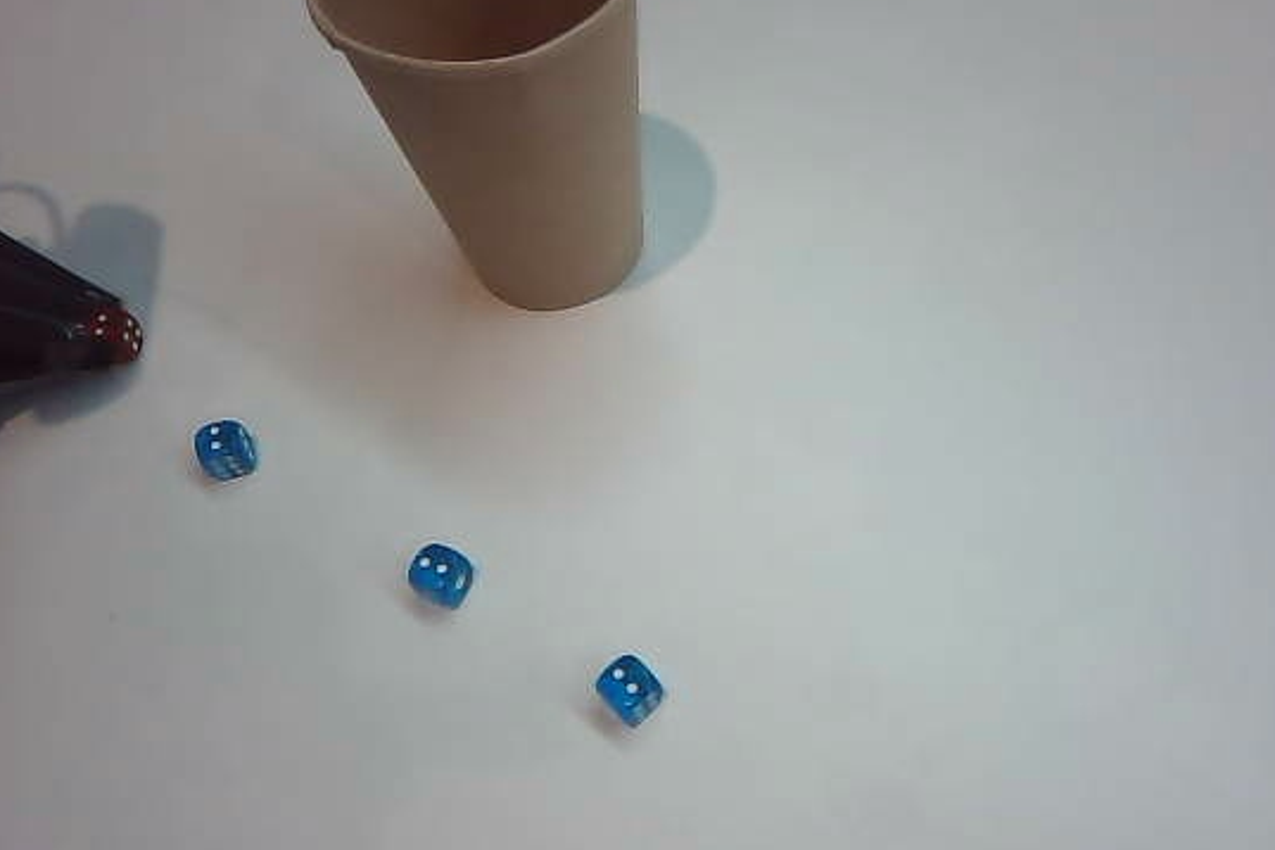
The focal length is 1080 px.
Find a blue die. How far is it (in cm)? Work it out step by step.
Location: (630, 689)
Edges: (607, 667), (651, 710)
Span in pixels = sqrt((651 - 607)**2 + (710 - 667)**2) = 62 px
Physical span ~ 1.4 cm
Depth = focal length * physical span / span in pixels = 1080 * 1.4 / 62 = 24.4 cm
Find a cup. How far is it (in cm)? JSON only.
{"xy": [521, 162], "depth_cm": 25.4}
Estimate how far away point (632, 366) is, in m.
0.30
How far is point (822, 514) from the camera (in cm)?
27.0
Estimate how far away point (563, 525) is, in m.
0.28
